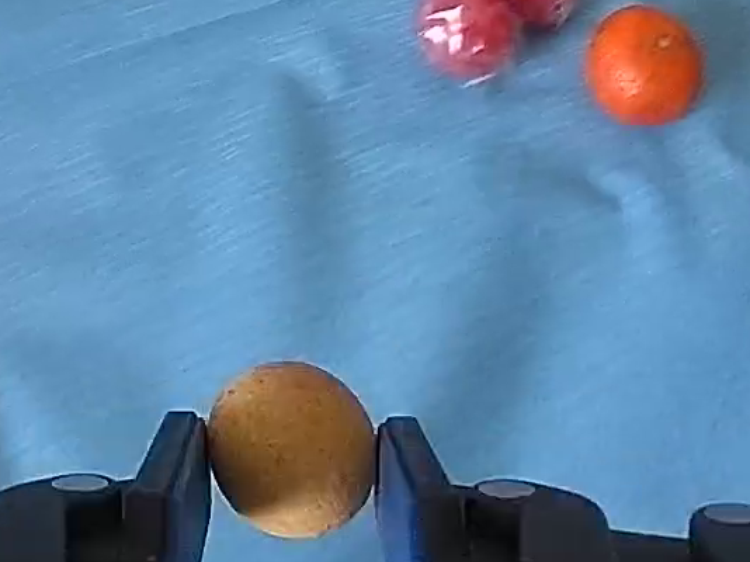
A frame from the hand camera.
How wide does the orange at <643, 63> measure in cm? Return JSON.
Answer: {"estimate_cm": 3.7}
Which is the more faraway one, the orange at <643, 63> or the small round golden-brown fruit at <292, 437>? Return JSON.
Answer: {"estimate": "orange"}
Please give distance of the small round golden-brown fruit at <292, 437> from the orange at <643, 63>. Use cm. Return JSON.
Answer: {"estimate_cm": 20.4}
